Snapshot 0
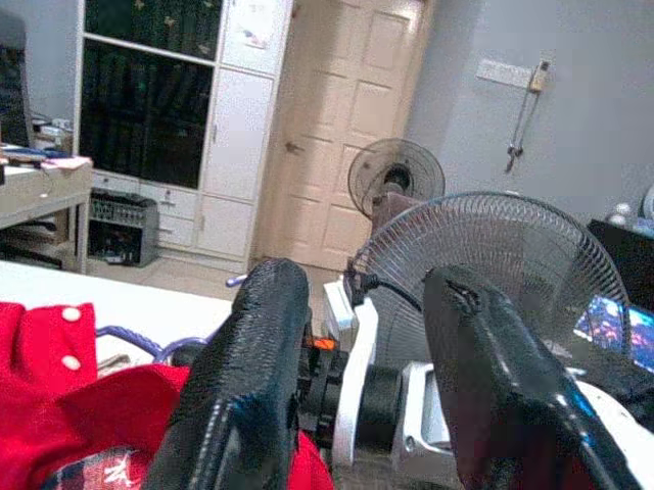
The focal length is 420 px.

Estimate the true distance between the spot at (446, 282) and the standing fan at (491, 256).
58.4 cm

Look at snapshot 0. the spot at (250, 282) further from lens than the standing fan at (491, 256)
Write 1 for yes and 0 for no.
0

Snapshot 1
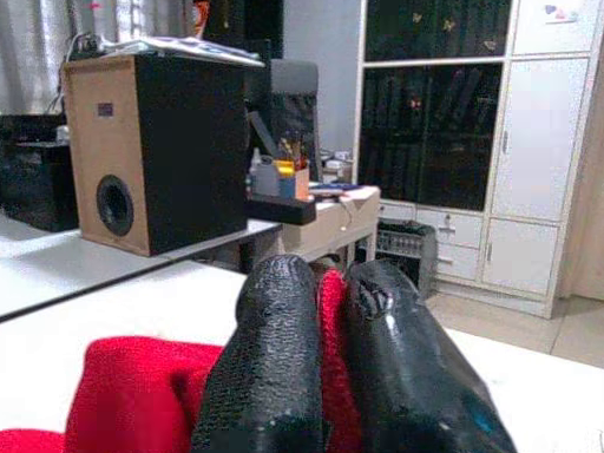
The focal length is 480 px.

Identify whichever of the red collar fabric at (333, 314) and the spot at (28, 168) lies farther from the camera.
the spot at (28, 168)

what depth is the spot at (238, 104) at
95.6 cm

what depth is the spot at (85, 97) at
86.1 cm

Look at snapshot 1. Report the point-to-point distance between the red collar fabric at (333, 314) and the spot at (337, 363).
1.0 cm

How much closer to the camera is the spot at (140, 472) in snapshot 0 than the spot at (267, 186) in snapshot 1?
97.8 cm

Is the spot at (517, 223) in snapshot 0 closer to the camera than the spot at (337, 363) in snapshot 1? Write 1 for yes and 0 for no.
0

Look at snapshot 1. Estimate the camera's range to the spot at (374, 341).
6.7 cm

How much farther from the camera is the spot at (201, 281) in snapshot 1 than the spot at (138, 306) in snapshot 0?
19.0 cm

